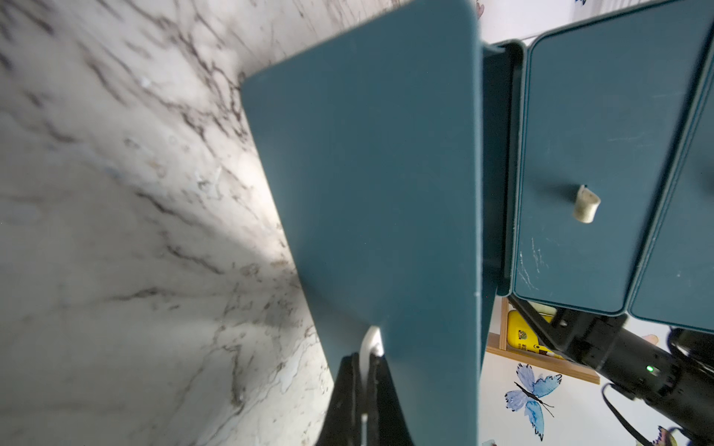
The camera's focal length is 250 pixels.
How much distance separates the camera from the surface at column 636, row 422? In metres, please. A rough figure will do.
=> The camera is 0.51m from the surface at column 636, row 422.
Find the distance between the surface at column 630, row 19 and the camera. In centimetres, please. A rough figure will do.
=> It's roughly 12cm from the lens.
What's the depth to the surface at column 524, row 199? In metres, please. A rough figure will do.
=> The depth is 0.18m.
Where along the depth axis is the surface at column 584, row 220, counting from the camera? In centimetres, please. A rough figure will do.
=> 16cm or so.
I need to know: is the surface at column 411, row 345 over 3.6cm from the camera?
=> yep
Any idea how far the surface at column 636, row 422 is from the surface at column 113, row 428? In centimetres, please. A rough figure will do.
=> Looks like 84cm.
